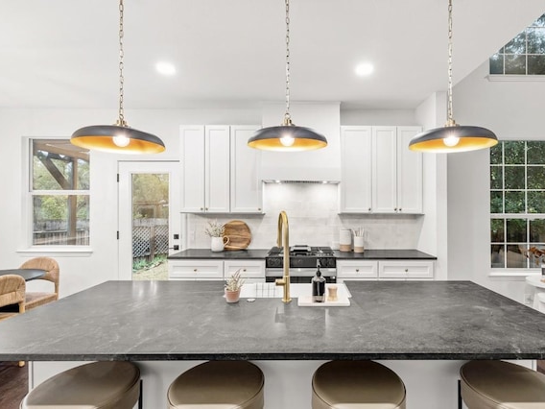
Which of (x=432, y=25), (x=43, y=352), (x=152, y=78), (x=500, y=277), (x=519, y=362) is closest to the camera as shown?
(x=43, y=352)

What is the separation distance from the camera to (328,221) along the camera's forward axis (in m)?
3.93

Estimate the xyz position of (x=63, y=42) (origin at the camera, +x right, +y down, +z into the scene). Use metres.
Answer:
(-1.69, -1.32, 2.49)

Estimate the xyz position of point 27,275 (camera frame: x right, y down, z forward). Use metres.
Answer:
(-2.54, 0.73, 3.20)

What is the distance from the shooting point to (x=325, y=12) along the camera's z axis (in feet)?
6.61

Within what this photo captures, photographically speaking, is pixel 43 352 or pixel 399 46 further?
pixel 399 46

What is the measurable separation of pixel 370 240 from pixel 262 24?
2.83 meters

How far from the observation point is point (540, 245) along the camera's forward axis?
380cm

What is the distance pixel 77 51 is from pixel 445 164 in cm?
379

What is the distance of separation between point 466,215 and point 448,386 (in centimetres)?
292

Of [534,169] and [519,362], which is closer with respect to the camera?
[519,362]

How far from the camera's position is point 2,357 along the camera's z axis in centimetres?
115

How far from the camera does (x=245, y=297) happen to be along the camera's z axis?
5.98ft

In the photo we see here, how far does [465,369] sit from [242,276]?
239cm

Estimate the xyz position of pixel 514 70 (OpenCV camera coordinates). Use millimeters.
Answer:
(3275, -1807, 3842)

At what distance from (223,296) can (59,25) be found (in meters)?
2.31

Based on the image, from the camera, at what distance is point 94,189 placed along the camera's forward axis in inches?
163

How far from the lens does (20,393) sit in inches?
99.0

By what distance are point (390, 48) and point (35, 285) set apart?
5.05 m

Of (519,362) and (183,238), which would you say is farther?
(183,238)

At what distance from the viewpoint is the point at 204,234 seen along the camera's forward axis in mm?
4014

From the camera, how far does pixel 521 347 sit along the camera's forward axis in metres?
1.10

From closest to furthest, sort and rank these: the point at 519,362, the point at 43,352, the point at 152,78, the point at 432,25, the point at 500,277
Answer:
the point at 43,352, the point at 519,362, the point at 432,25, the point at 152,78, the point at 500,277
